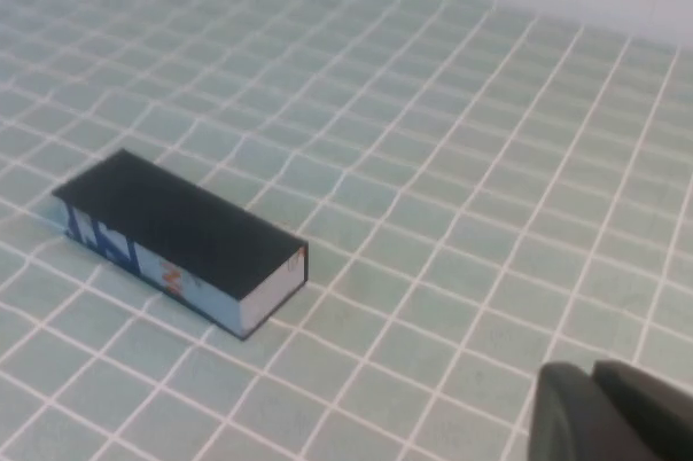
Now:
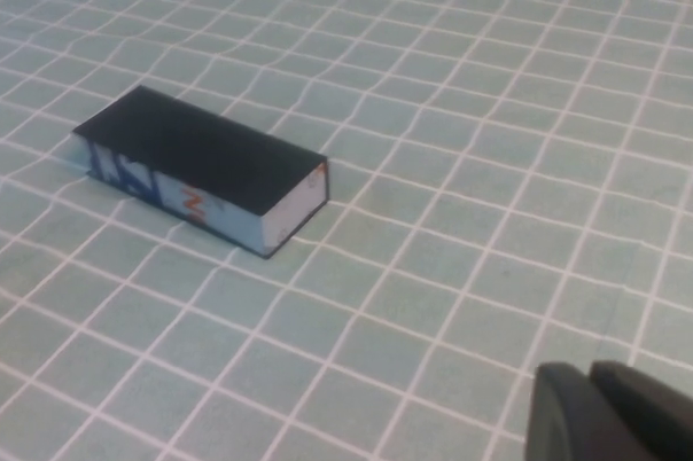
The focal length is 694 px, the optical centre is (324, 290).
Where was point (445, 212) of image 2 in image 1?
[421, 304]
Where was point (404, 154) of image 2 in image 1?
[382, 238]
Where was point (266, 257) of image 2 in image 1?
[243, 338]
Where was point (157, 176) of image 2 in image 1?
[136, 246]
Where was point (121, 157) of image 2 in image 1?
[99, 224]
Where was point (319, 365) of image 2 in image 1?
[291, 460]
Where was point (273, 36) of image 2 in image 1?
[259, 101]
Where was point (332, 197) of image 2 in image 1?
[310, 278]
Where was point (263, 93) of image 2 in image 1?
[246, 161]
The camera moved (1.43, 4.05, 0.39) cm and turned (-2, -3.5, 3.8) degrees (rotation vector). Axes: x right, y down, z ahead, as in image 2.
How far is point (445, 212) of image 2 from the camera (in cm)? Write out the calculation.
In image 1: (421, 304)
Lens distortion: small
Corrected for the turn = (421, 304) rotated by (2, 3.5, -3.8) degrees = (465, 272)
Disparity in y = 272 − 212 = 60 px
Pixels from centre = 272 − 290 = -18 px
Depth = (focal length × move down − pixels from centre × move ahead) / disparity = (694 × 4.05 − (-18) × 0.39) / 60 = (2810.7 − (-7.02)) / 60 = 2817.72 / 60 = 47.0 cm
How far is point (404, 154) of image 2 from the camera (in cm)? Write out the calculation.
In image 1: (382, 238)
Lens distortion: small
Corrected for the turn = (382, 238) rotated by (2, 3.5, -3.8) degrees = (421, 208)
Disparity in y = 208 − 154 = 54 px
Pixels from centre = 208 − 290 = -82 px
Depth = (focal length × move down − pixels from centre × move ahead) / disparity = (694 × 4.05 − (-82) × 0.39) / 54 = (2810.7 − (-31.98)) / 54 = 2842.68 / 54 = 52.6 cm
